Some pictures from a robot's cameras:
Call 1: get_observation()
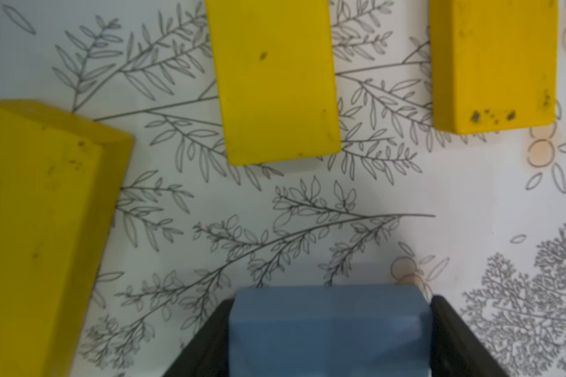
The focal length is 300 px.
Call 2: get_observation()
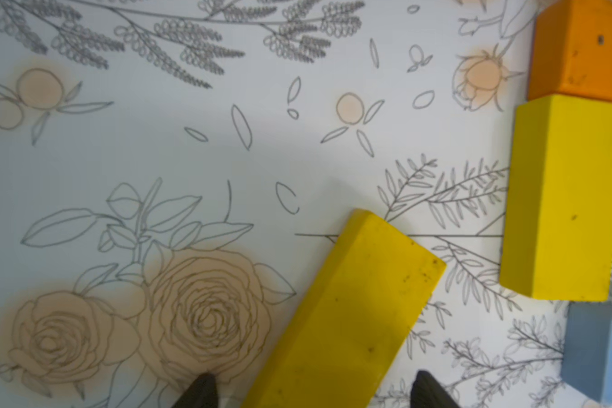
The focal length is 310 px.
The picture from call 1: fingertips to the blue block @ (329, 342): 1.2 cm
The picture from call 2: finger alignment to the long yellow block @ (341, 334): Right: 0.9 cm / up: 1.9 cm
